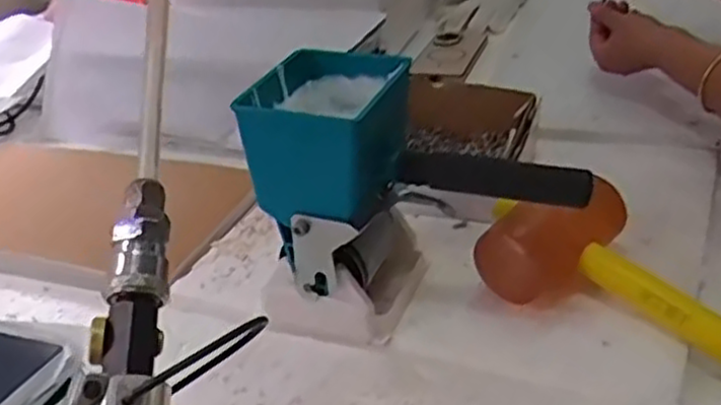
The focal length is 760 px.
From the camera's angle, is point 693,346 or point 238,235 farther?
point 238,235

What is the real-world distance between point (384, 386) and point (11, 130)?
78.8 centimetres

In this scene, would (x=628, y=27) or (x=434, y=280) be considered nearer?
(x=434, y=280)

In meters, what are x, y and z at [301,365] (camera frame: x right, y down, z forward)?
(-0.042, 0.116, 0.540)

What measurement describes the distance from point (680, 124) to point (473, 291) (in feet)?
1.217

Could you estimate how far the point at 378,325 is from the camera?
560mm

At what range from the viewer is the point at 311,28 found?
105.0 centimetres

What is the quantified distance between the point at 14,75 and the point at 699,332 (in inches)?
33.77

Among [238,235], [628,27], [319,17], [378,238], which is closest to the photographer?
[378,238]

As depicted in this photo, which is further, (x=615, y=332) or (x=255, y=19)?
(x=255, y=19)

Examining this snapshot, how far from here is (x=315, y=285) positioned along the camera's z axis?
1.804 feet

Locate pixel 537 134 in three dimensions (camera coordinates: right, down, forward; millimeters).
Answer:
(195, -75, 836)

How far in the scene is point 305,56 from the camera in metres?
0.568

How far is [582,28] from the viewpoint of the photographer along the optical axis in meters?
0.920

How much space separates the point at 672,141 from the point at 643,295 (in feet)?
1.083

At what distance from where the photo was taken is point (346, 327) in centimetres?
55.7

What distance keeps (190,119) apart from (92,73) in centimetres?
15.2

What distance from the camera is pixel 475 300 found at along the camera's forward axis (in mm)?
593

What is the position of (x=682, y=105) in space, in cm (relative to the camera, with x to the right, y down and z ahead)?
(35.9, -10.8, 84.9)

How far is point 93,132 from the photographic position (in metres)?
1.016

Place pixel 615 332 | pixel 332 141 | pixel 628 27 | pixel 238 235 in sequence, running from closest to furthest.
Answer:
pixel 332 141
pixel 615 332
pixel 238 235
pixel 628 27

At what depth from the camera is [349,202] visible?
50.3 centimetres

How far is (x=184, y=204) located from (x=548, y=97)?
1.587ft
